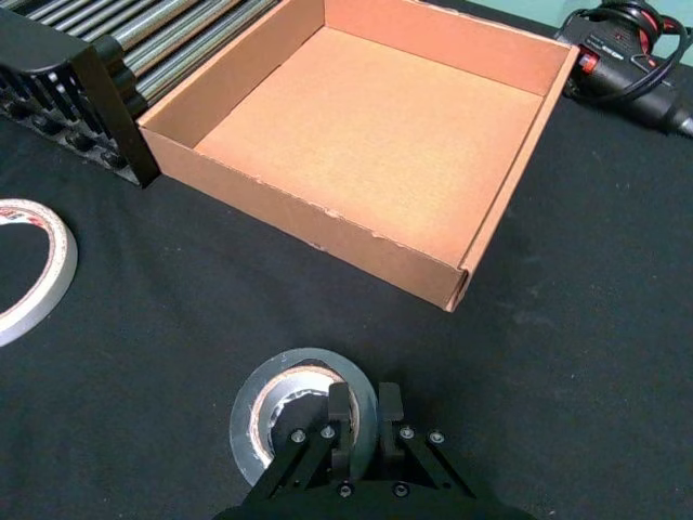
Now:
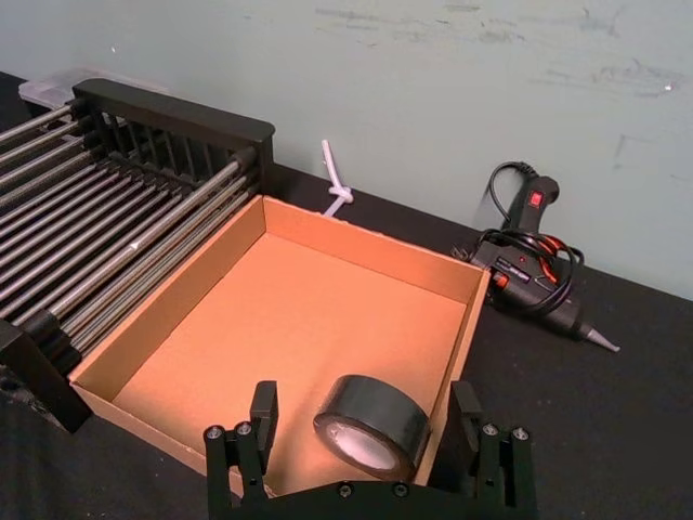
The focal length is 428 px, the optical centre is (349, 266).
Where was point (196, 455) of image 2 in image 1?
[265, 189]
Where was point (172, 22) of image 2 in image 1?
out of view
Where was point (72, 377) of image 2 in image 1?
[140, 122]
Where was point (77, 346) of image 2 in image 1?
[142, 93]
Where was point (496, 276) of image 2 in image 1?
[583, 59]
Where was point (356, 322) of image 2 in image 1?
[422, 107]
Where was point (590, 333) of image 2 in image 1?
[685, 122]
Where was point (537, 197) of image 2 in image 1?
out of view
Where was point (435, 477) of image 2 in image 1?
[501, 240]
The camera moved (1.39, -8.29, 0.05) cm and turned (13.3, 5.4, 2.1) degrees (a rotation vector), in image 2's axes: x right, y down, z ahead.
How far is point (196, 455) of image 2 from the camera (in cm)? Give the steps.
In image 1: (265, 189)
Lens distortion: small
Without the rotation = (265, 189) rotated by (-13.3, -5.4, -2.1) degrees = (223, 293)
Parallax in y = 293 - 455 = -162 px
Pixels from centre = 293 - 266 = 27 px
Depth = (focal length · move down - pixels from centre · move ahead) / parallax = (428 · (-8.29) - 27 · 0.05) / (-162) = (-3548.12 - 1.35) / (-162) = -3549.47 / (-162) = 21.9 cm
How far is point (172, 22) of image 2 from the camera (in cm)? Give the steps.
In image 1: out of view, so can't triangulate
Estimated depth ≈ 43.6 cm
